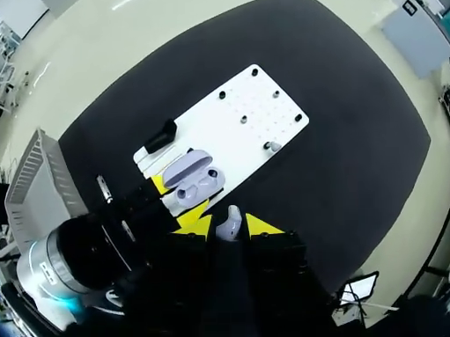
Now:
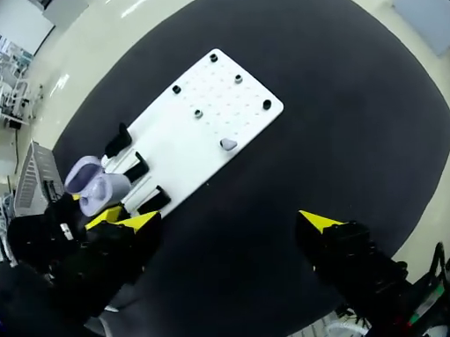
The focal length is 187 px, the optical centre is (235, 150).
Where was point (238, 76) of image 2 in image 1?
[277, 92]
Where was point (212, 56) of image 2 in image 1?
[253, 71]
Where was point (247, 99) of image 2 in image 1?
[283, 112]
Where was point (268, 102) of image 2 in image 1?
[299, 116]
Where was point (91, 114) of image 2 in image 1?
[115, 107]
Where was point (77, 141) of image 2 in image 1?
[95, 133]
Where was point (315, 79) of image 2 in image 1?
[330, 101]
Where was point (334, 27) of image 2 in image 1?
[343, 58]
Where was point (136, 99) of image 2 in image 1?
[174, 98]
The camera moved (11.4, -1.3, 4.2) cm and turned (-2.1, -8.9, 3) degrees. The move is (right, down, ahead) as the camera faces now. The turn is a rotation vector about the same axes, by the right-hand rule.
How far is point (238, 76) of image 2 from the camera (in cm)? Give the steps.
Match in image 1: (277, 92)
Lens distortion: small
Corrected for the turn = (277, 92) rotated by (2.1, 8.9, -3) degrees = (306, 78)
Shift in x = 306 − 238 = 68 px
Pixels from centre = 306 − 235 = 71 px
Depth = (focal length × move right − pixels from centre × move ahead) / shift = (187 × 11.4 − 71 × 4.2) / 68 = (2131.8 − 298.2) / 68 = 1833.6 / 68 = 27.0 cm
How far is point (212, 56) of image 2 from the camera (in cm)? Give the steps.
Match in image 1: (253, 71)
Lens distortion: too large to triangulate
Estimated depth ≈ 27.8 cm
